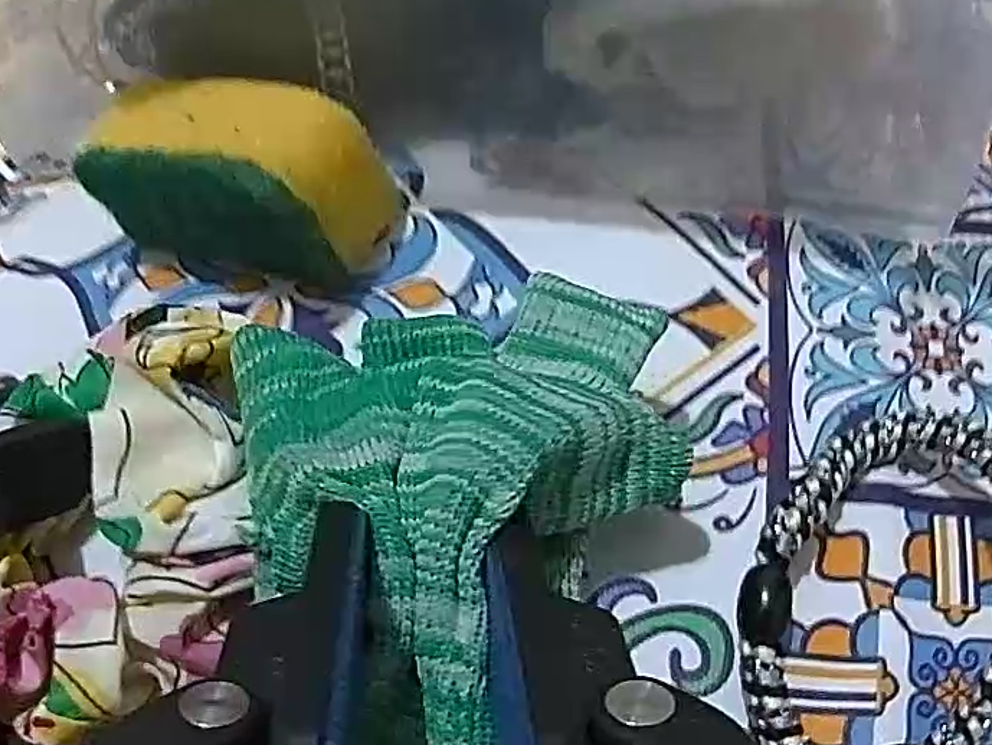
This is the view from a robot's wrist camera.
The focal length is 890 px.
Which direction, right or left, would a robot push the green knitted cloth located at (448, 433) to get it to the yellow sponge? left
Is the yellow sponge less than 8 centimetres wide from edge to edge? yes
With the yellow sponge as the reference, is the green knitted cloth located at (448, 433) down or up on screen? down
